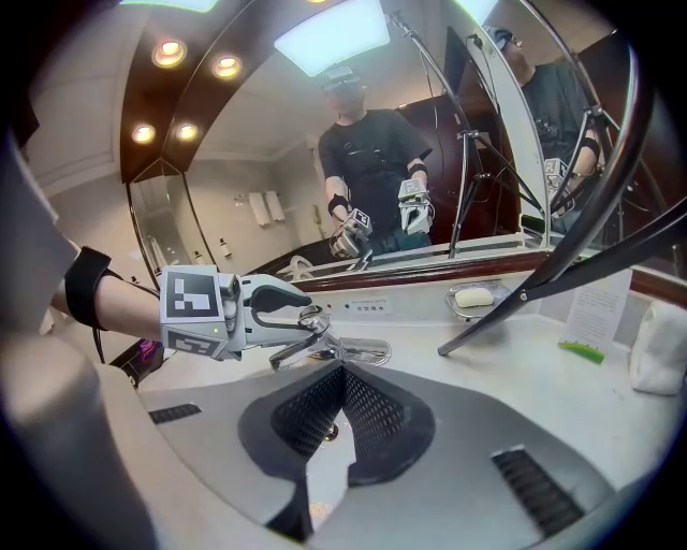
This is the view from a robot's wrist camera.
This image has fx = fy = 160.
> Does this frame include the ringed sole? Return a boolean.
false
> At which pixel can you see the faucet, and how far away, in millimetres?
[354, 349], 318 mm
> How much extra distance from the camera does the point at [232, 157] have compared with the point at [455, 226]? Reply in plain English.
Around 945 mm, I think.
